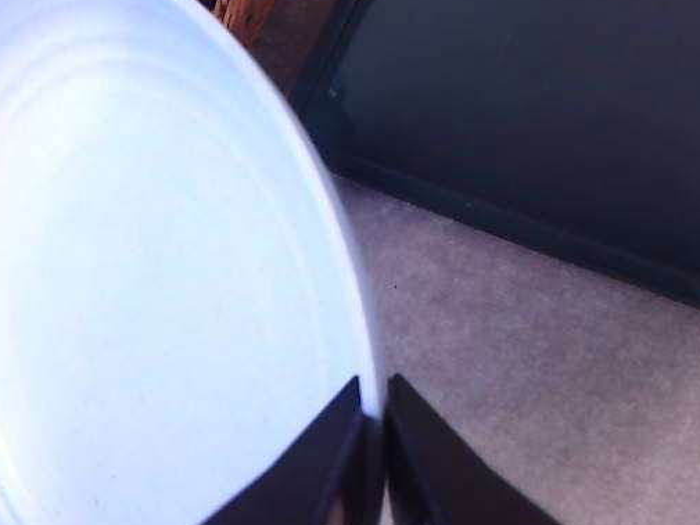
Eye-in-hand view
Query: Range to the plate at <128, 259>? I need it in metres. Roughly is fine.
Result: 0.16 m
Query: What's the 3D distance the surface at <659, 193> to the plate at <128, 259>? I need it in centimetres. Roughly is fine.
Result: 23 cm
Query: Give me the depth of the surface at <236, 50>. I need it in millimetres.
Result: 120 mm
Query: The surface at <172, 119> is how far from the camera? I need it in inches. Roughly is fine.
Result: 6 in
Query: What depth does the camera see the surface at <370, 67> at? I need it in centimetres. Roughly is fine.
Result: 36 cm
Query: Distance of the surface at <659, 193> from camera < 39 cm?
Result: yep
